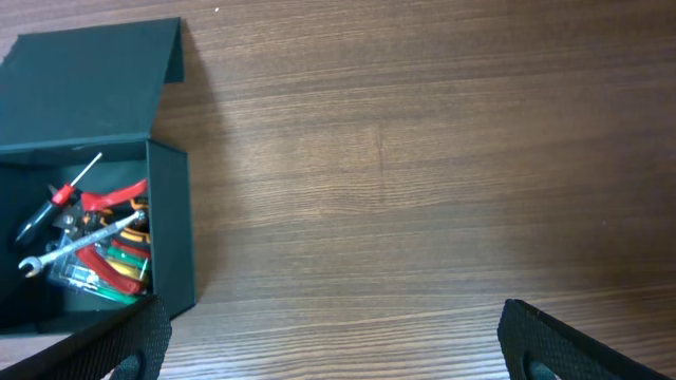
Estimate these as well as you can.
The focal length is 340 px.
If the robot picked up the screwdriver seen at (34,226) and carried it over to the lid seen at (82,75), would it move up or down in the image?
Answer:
up
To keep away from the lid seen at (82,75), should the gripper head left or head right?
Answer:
right
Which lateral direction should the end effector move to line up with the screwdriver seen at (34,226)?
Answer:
left
